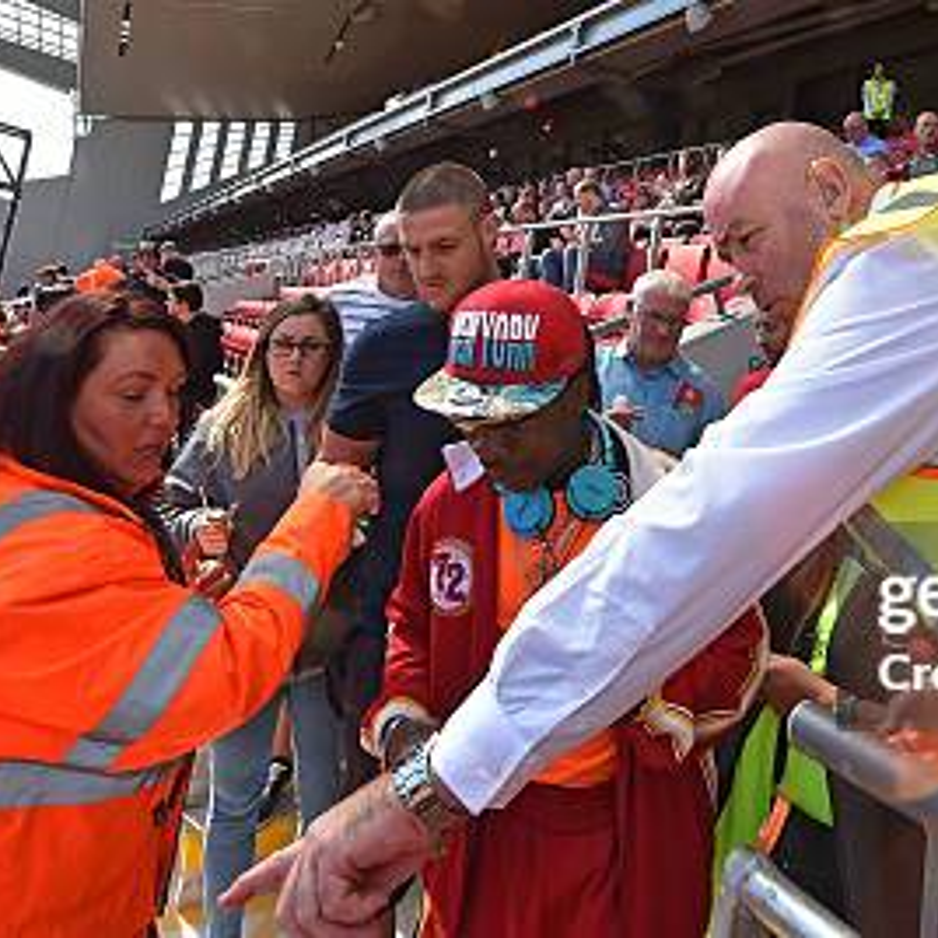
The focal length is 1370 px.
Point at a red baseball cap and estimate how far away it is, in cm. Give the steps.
Position in the image: (509, 351)
Edges: (428, 411), (575, 306)
Apparent size = √((575 − 428)² + (411 − 306)²) = 181 px
Real size ≈ 23.8 cm
Depth = focal length × real size ÷ apparent size = 1370 × 23.8 ÷ 181 = 180.1 cm
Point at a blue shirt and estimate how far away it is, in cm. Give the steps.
Position in the image: (397, 432)
Edges: (379, 631), (404, 309)
Apparent size = √((404 − 379)² + (631 − 309)²) = 323 px
Real size ≈ 58.5 cm
Depth = focal length × real size ÷ apparent size = 1370 × 58.5 ÷ 323 = 248.1 cm
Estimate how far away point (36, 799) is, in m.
1.76
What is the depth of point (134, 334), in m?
1.94
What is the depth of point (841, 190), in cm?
149.4
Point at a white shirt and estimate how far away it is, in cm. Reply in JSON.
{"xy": [754, 502], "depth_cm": 107.3}
